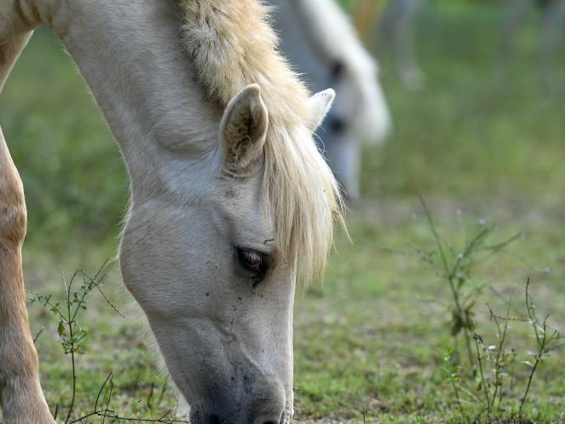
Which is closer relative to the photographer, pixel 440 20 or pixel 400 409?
pixel 400 409

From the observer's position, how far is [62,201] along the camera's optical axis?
1262 centimetres

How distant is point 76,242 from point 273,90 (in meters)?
6.25

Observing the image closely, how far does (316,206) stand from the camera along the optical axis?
5654 mm

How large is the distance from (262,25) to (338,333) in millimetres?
3179

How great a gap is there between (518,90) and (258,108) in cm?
2080

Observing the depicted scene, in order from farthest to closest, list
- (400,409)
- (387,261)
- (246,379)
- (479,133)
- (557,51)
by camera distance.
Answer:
(557,51) → (479,133) → (387,261) → (400,409) → (246,379)

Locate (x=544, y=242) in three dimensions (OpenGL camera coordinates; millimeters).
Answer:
(1625, -191, -12591)

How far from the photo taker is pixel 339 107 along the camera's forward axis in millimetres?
14644

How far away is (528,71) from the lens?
29790 millimetres

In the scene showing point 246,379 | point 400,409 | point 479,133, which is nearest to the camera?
point 246,379

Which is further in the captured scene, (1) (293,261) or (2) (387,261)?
(2) (387,261)

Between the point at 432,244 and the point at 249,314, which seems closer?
the point at 249,314

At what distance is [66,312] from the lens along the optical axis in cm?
949

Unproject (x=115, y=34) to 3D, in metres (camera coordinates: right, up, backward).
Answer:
(-0.49, 0.53, -5.99)

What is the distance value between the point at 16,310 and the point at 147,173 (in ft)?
1.82

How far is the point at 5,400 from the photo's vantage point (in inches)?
223

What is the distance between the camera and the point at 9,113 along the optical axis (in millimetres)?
18375

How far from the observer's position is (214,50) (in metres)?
5.82

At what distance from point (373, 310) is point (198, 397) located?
4.27 m

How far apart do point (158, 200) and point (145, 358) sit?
84.2 inches

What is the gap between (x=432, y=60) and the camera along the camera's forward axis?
31492mm

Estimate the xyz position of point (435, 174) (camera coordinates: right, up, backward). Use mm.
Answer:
(1249, 305, -16500)
